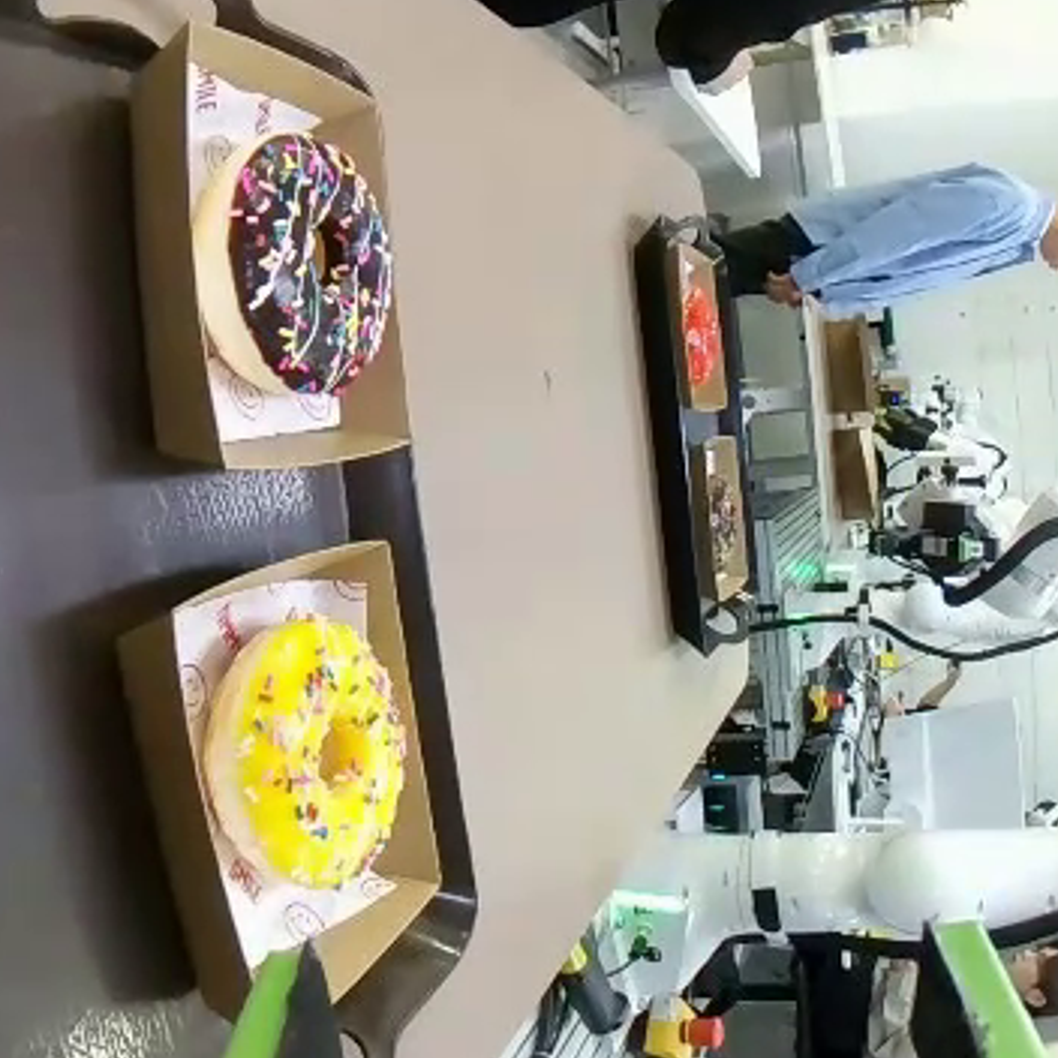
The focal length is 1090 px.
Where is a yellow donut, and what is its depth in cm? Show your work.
Location: (305, 740)
Endpoints: (305, 620), (305, 885)
Apparent span = 885 - 620 = 265 px
Actual span ≈ 8.7 cm
Distance from the camera = focal length · actual span / apparent span = 1090 · 8.7 / 265 = 35.8 cm
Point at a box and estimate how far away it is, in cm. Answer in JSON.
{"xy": [371, 425], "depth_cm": 41.4}
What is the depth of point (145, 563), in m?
0.313
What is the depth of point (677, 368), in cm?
89.1
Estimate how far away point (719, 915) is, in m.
1.147
